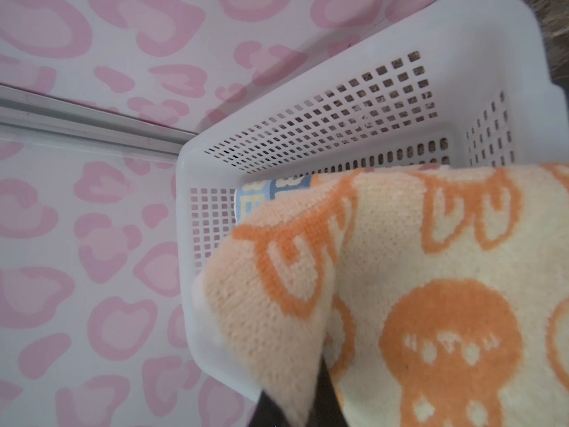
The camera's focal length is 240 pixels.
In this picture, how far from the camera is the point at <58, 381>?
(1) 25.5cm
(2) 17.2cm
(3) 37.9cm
1

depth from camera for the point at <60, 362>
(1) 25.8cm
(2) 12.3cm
1

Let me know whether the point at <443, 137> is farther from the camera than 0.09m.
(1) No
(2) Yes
2

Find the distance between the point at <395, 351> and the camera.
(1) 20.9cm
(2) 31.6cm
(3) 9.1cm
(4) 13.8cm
3

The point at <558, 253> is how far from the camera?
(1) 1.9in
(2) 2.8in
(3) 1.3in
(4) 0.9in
2

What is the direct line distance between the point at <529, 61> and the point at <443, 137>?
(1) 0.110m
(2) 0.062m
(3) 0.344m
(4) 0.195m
1

